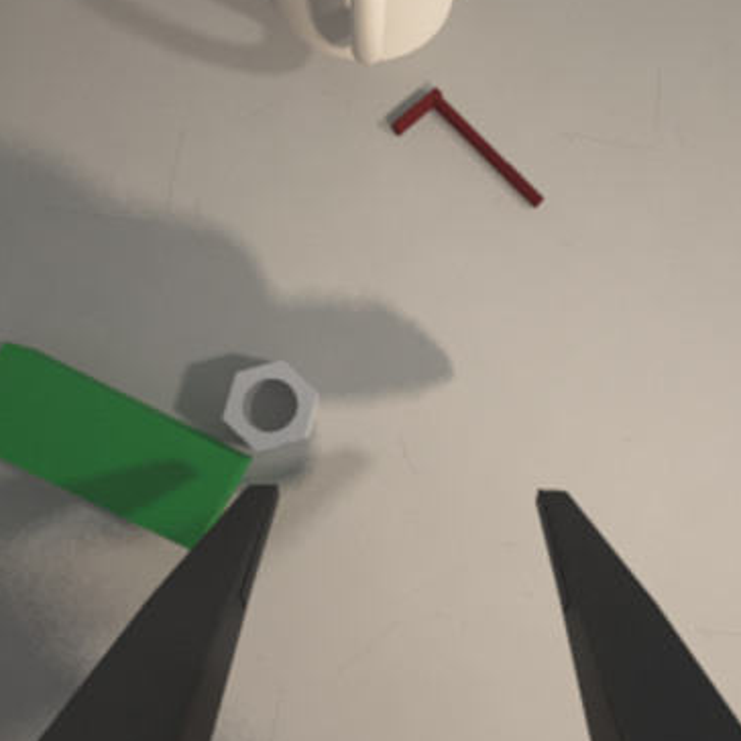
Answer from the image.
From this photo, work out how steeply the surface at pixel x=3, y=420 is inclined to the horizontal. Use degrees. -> 0
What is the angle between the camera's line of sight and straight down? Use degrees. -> 7
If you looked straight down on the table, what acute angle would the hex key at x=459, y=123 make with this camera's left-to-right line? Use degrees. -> 46
